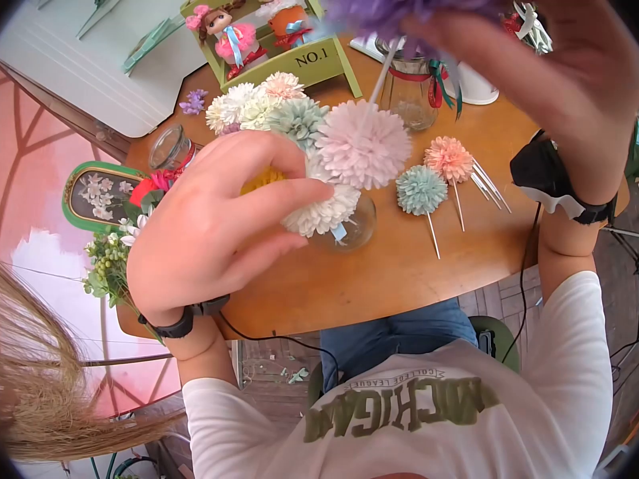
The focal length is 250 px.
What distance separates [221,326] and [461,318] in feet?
1.690

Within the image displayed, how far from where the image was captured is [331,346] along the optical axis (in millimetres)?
557

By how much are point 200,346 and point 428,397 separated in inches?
10.83

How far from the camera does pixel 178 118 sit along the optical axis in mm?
539

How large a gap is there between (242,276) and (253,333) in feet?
0.725

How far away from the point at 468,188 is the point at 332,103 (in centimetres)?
28.1

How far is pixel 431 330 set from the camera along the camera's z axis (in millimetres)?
488

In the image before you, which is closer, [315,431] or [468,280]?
[315,431]

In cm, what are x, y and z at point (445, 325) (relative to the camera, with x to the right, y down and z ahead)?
(28.8, 19.5, 48.2)

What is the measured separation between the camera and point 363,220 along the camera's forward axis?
1.038ft

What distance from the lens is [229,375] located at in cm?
28.9

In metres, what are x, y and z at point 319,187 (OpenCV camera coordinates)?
(0.000, -0.031, 0.144)

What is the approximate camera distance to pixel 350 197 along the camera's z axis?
163 mm

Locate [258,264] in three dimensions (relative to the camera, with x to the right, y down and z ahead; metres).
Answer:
(-0.038, 0.016, 0.152)

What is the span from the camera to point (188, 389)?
225 mm

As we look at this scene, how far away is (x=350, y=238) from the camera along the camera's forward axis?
1.040 feet

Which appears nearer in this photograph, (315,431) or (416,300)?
(315,431)

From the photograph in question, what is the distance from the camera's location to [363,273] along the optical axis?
0.310 m

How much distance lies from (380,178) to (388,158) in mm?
14

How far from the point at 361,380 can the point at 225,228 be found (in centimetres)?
28.0
